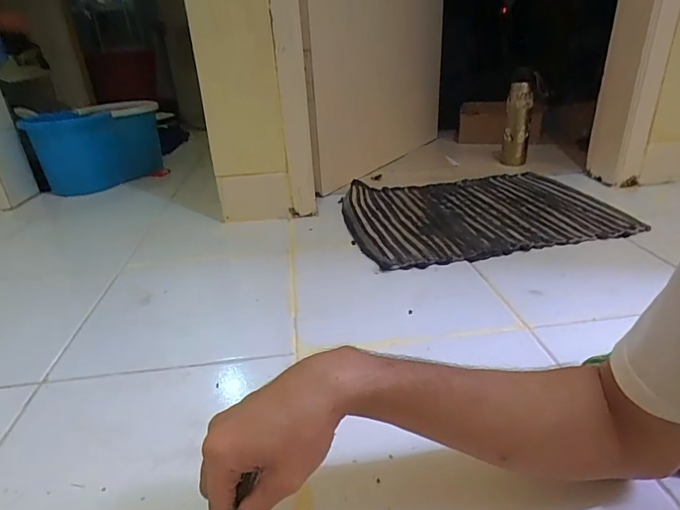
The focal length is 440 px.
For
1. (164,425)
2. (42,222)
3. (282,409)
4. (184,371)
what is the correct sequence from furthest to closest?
(42,222) > (184,371) > (164,425) > (282,409)

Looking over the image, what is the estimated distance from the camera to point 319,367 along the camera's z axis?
0.301 metres

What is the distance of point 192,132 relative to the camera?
1924mm

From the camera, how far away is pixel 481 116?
4.811ft

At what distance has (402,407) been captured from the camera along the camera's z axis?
0.300 m

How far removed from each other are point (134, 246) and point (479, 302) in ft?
2.245

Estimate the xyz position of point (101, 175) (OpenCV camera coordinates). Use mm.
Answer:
(-717, -240, 1314)

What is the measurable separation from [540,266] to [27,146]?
1.281 metres

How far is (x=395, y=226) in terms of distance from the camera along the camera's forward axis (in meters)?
0.899

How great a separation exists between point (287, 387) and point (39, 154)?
1.253m

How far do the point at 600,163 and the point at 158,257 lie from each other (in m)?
1.043

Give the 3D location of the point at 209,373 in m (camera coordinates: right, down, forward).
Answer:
(-0.152, 0.139, 0.510)

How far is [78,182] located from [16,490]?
1111 mm

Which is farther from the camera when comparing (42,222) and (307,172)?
(307,172)

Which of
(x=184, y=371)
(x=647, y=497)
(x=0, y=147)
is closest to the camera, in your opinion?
(x=647, y=497)

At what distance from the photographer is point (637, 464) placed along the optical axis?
0.337 m

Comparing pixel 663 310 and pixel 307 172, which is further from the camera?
pixel 307 172

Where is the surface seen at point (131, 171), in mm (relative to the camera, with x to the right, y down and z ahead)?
(-653, -262, 1368)

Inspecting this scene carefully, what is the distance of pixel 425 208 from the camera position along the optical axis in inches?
37.52

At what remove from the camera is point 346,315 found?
0.605m

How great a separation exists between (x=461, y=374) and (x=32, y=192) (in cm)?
124.8

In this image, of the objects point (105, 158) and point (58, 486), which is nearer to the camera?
point (58, 486)

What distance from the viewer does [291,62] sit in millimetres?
835
